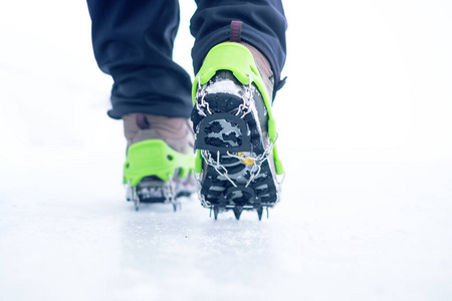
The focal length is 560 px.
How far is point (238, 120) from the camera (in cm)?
69.8
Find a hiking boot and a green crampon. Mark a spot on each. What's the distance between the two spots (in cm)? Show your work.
Hiking boot: pixel (236, 130), depth ≈ 71.1 cm
Green crampon: pixel (244, 75), depth ≈ 71.1 cm
Difference in the image plane ≈ 7.0 cm
Depth difference = 71.1 − 71.1 = 0.0 cm
Straight-line distance = √(difference in the image plane² + depth difference²) = √(7.0² + 0.0²) = 7.0 cm
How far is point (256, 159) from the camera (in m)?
0.75
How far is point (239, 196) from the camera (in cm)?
80.0
